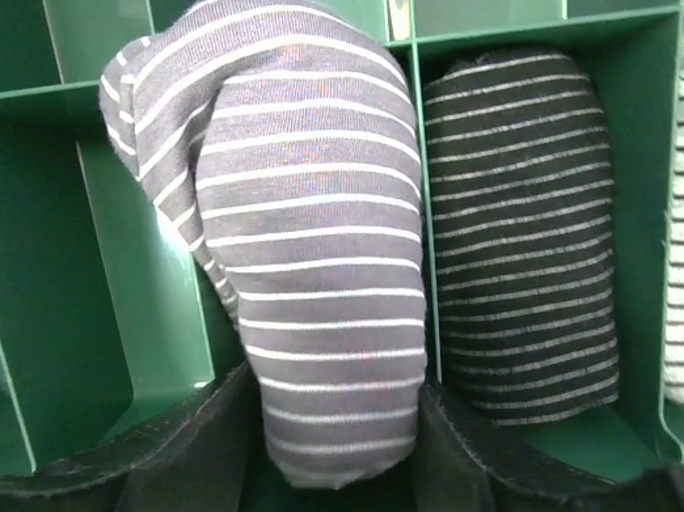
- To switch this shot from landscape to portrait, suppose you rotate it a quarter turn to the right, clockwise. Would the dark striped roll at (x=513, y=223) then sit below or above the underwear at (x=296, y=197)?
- below
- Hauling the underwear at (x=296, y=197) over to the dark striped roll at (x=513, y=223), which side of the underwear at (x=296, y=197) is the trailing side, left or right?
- left
